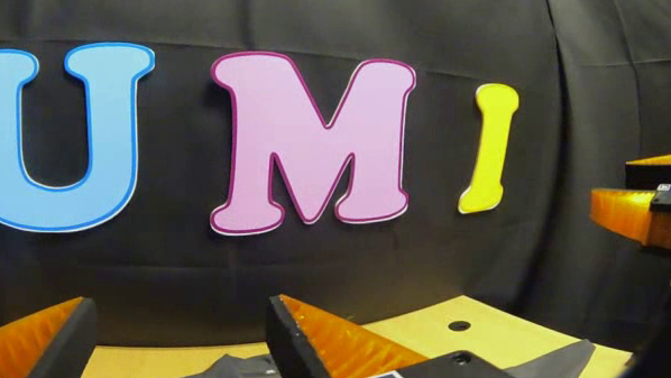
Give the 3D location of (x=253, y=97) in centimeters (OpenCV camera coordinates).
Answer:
(-11.5, -15.0, 48.9)

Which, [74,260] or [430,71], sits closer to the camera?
[74,260]

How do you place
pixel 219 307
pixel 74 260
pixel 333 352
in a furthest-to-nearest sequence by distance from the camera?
pixel 219 307, pixel 74 260, pixel 333 352

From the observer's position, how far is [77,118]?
1.264ft

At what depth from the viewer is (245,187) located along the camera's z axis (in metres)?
0.516

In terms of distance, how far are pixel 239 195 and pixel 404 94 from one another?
33.8cm

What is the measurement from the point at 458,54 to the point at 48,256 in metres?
0.837

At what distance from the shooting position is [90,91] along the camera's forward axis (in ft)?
1.259

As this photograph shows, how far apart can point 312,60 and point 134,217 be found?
383 mm

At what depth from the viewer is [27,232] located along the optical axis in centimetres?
38.4

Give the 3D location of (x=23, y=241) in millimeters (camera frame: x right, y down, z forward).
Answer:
(-452, 114, 386)

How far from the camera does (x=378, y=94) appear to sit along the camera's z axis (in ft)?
1.898

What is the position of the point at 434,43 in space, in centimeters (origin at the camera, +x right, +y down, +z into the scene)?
(21.2, -28.9, 62.0)

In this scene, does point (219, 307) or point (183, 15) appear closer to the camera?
point (183, 15)

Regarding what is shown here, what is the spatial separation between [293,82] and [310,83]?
0.028m

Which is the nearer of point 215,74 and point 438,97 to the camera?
point 215,74

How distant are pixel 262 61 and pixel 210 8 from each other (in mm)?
121

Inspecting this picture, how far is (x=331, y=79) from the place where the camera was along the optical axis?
54.0 centimetres

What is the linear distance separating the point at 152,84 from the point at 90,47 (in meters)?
0.112

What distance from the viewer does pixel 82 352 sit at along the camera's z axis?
98 mm

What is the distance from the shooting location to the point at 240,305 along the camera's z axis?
601 millimetres

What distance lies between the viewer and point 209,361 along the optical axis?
0.595m

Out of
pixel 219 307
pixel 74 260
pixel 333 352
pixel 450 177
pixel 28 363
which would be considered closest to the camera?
pixel 28 363
